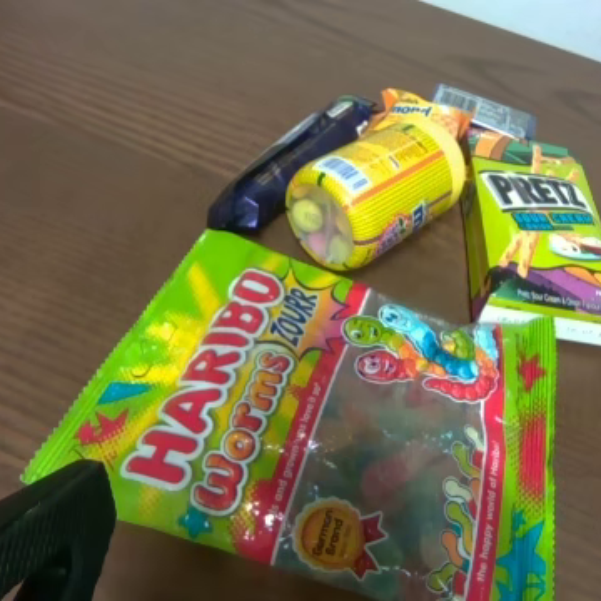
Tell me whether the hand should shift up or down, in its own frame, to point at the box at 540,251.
down
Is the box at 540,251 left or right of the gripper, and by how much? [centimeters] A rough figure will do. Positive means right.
10
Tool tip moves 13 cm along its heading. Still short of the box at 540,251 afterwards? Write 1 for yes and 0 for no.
1
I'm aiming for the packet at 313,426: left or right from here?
left
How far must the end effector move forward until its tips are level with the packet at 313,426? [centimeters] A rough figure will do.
9
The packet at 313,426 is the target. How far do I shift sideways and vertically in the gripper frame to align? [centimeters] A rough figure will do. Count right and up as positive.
-2, -6
